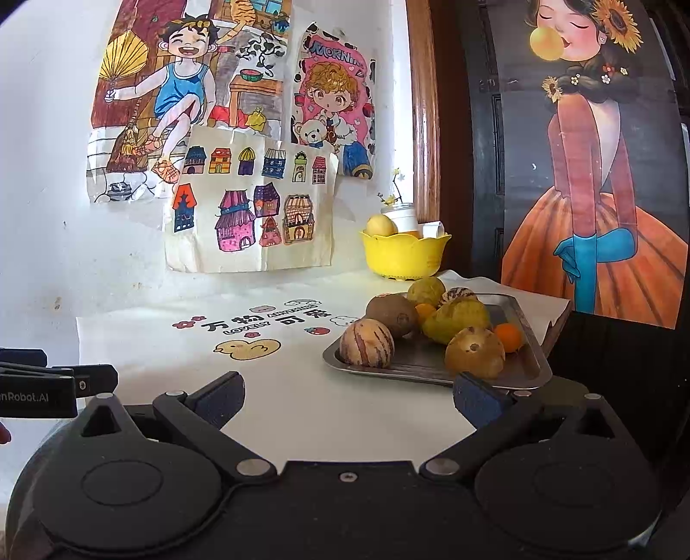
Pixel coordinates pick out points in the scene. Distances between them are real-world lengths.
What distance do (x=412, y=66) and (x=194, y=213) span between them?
692 millimetres

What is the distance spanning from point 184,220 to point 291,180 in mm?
232

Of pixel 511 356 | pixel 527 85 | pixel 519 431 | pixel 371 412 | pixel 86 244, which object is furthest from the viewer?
pixel 527 85

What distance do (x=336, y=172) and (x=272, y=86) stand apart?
24.3cm

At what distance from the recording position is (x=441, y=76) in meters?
0.706

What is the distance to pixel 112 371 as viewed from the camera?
0.539 ft

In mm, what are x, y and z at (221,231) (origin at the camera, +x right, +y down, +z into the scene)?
(-224, -116, 535)

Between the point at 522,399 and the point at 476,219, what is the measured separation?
37.09 inches

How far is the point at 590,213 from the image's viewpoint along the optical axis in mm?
683

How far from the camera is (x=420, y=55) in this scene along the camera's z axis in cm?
68.6

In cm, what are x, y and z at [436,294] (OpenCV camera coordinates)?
(11.6, -0.2, 41.5)

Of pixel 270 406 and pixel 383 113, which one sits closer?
pixel 270 406

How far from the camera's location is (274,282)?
62.8cm

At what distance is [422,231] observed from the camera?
72.3cm

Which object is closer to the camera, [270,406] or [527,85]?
[270,406]

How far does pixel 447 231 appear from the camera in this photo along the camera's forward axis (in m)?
0.826

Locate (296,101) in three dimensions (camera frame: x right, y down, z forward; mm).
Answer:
(-107, -412, 586)

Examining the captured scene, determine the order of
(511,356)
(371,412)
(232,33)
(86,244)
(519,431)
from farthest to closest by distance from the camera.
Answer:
(232,33), (86,244), (511,356), (371,412), (519,431)

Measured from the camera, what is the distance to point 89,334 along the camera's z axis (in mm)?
324

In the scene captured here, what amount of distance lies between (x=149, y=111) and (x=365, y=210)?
54.6 cm

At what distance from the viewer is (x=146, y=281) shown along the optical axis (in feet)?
1.499

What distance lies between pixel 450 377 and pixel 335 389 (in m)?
0.092

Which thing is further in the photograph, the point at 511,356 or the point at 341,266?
the point at 341,266
